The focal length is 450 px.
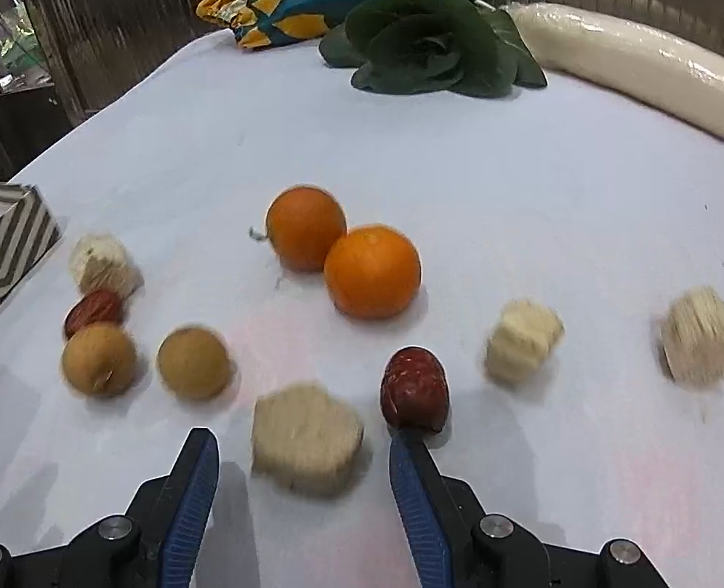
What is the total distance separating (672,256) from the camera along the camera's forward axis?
0.591 ft

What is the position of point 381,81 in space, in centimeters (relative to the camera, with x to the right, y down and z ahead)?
(1.9, -15.5, 30.2)

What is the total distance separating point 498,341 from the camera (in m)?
0.13

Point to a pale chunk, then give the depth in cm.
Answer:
(308, 438), 11.2 cm

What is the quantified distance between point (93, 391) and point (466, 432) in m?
0.12

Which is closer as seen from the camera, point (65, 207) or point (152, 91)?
point (65, 207)

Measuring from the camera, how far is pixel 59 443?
0.419 ft

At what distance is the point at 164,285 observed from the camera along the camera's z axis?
0.18m

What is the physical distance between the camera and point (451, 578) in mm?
65

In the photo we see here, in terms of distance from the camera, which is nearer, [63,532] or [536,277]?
[63,532]

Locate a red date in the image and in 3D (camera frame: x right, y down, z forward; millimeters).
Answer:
[415, 389], at (15, 26, 124)

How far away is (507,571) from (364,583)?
0.05 m

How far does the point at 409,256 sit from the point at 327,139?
13.4cm

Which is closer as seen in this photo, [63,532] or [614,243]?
[63,532]

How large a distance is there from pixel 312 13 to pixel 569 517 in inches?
17.85

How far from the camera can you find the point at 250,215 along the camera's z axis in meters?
0.21

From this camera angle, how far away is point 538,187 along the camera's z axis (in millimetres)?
215

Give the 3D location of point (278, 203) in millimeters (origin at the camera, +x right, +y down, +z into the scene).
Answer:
(-31, -35, 166)

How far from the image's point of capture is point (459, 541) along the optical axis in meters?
0.07
